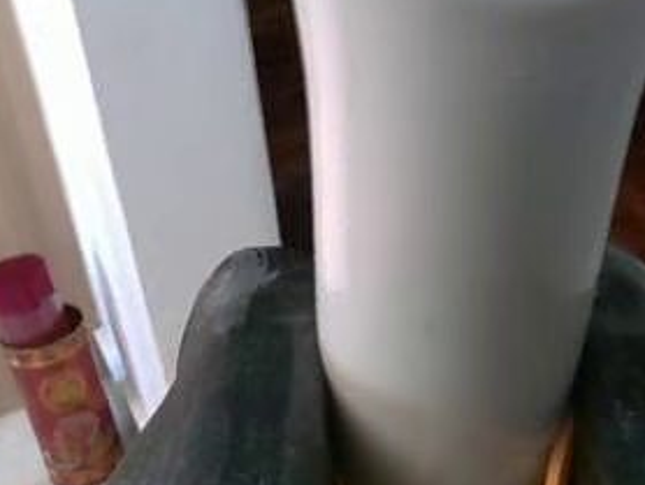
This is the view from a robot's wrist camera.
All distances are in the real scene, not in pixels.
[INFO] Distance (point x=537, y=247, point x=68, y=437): 45.8 inches.
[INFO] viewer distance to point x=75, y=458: 46.1 inches.
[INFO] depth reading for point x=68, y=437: 45.5 inches.
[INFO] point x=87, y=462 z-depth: 46.4 inches.
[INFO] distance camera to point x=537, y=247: 2.4 inches.
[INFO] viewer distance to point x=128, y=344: 42.1 inches.
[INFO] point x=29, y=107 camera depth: 46.1 inches.
